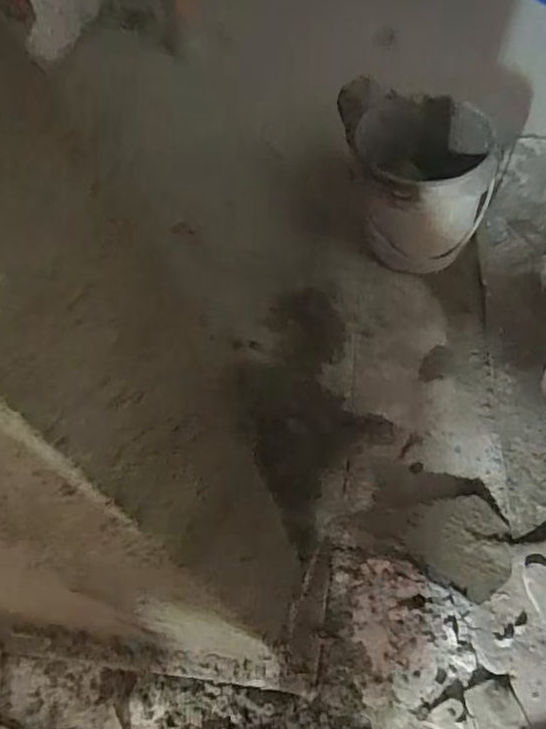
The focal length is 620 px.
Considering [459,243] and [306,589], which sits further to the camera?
[459,243]

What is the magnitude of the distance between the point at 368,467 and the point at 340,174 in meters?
0.519

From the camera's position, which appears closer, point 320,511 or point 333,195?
point 320,511

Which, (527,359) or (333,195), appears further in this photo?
(333,195)

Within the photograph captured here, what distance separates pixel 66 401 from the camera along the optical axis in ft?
0.834

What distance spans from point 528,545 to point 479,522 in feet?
0.202

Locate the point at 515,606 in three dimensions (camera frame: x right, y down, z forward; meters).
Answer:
(0.282, 0.280, 0.680)

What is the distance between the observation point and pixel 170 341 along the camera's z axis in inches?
37.73

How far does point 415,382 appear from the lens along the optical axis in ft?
2.836

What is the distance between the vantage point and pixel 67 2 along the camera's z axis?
55.66 inches

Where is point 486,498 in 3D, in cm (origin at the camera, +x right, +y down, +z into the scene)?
(27.2, 16.9, 75.4)

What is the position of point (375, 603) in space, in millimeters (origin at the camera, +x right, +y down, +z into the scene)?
(125, 287, 723)

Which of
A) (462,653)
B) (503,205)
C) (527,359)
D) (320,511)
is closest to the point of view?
(462,653)

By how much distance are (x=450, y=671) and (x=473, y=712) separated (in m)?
0.047

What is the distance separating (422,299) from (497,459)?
27.7cm

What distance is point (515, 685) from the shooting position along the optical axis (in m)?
0.637

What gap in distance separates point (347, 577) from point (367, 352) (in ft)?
1.054

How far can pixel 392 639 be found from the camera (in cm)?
69.9

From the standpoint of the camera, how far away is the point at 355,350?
0.900m

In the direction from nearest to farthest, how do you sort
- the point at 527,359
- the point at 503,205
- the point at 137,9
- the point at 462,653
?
the point at 462,653 → the point at 527,359 → the point at 503,205 → the point at 137,9

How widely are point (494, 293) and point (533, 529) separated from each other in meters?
0.381

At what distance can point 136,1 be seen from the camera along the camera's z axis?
4.896ft

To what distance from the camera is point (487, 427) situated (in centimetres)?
80.7
